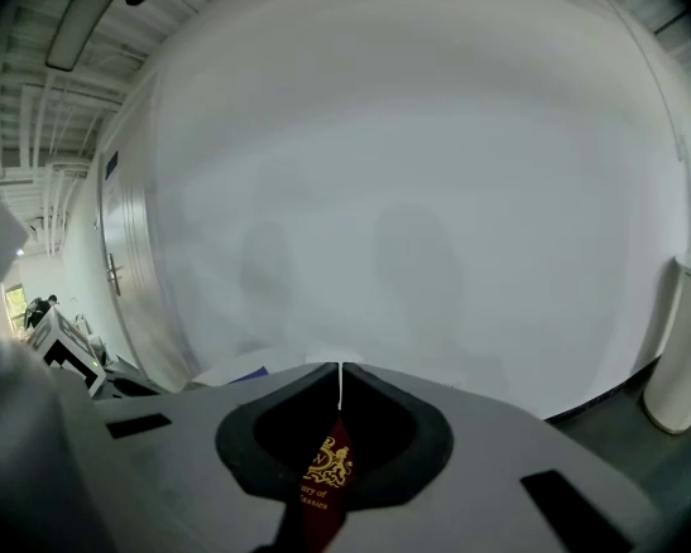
Measured from the camera, the point at 351,301 is fifty-four centimetres away.
The estimated depth of the point at 342,136 from the camera is forty-five centimetres.
The point at 351,301 and the point at 209,291 are fifty-eight centimetres apart.
The camera depth at the point at 209,291 is sixty-seven centimetres.
From the viewpoint of this photo, the point at 444,109 is thirty-seven centimetres away.
